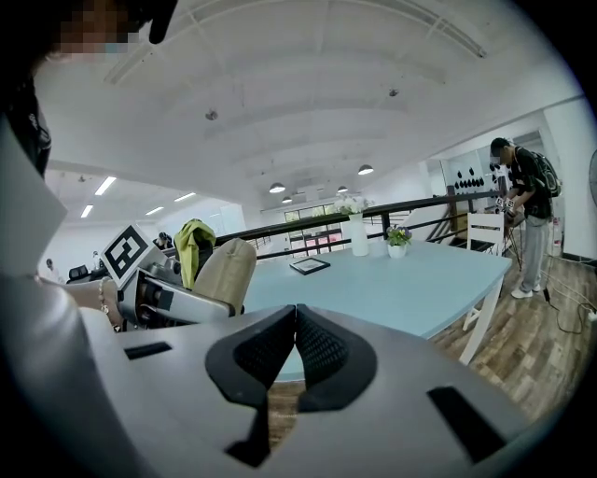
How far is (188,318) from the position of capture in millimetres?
101

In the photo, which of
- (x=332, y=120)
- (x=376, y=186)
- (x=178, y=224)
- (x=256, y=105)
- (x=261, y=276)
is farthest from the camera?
(x=376, y=186)

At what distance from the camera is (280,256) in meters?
1.160

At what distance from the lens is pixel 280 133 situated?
344.1 cm

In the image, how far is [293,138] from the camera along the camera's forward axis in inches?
146.45

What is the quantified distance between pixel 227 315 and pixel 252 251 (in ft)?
0.250

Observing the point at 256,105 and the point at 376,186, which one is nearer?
the point at 256,105

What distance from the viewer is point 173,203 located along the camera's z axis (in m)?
4.187

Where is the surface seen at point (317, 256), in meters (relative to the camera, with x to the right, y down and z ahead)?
(0.129, 0.144, 0.930)

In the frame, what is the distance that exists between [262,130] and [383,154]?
12.859 ft

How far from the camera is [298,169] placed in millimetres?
5239

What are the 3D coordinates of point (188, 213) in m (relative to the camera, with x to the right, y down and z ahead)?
(-4.170, -0.818, 4.562)

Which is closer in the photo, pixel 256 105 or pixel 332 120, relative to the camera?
pixel 256 105

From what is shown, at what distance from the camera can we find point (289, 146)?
4030 millimetres

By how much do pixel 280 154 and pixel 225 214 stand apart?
3.005 m

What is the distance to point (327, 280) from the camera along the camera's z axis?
55.0 centimetres

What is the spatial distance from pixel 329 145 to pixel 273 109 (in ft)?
7.457

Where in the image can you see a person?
(528, 218)
